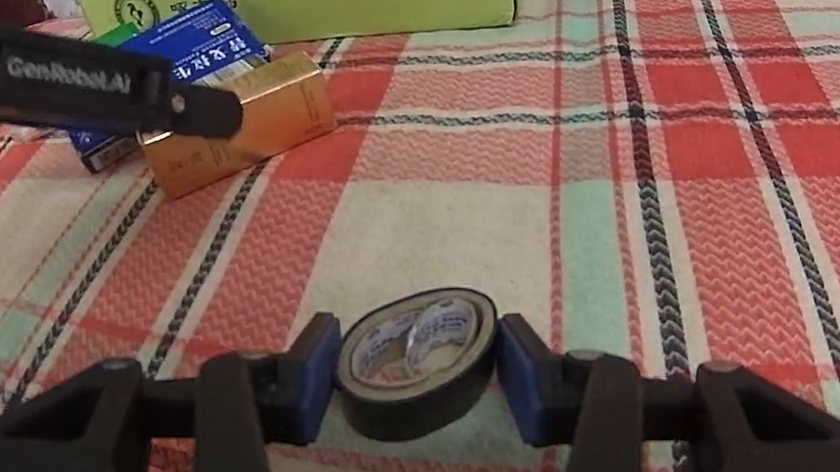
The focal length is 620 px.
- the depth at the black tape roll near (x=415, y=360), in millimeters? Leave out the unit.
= 129
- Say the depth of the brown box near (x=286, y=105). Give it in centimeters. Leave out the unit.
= 25.1
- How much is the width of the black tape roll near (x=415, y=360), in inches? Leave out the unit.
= 1.3
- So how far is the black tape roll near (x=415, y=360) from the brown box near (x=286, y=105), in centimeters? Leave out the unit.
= 15.0
